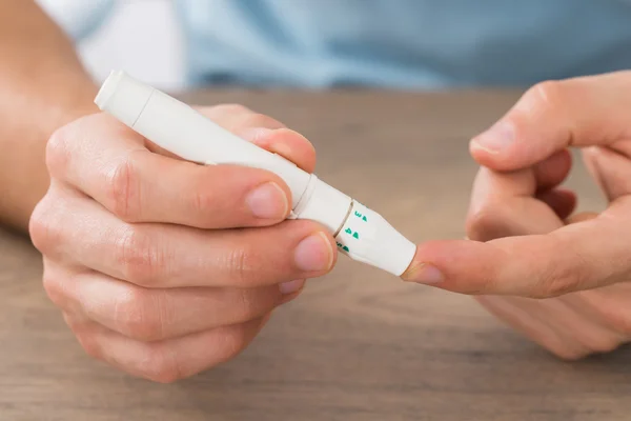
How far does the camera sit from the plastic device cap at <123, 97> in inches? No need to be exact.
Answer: Somewhere near 12 inches.
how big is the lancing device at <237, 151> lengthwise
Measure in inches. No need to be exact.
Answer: My estimate is 4 inches.
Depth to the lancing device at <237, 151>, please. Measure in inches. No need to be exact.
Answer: Estimated at 12 inches.
